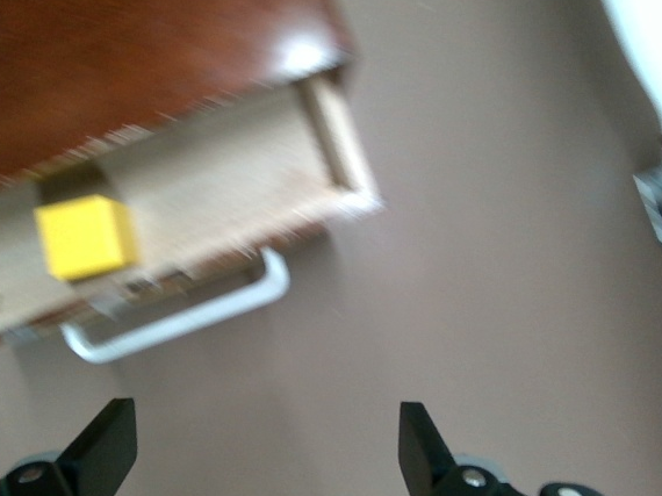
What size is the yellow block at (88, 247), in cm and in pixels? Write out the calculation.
True size: about 5.6 cm
Edge pixels: (78, 199), (95, 275)
Size in the image = sqrt((95 - 78)^2 + (275 - 199)^2) = 78 px
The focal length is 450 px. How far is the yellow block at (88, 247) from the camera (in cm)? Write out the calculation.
Distance from the camera = focal length * true size / size in the image = 450 * 5.6 / 78 = 32.3 cm
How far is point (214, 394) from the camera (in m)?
0.477
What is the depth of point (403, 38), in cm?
49.8
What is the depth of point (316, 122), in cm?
35.6
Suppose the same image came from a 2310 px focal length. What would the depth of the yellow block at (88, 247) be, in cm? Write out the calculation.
Distance from the camera = focal length * true size / size in the image = 2310 * 5.6 / 78 = 165.8 cm
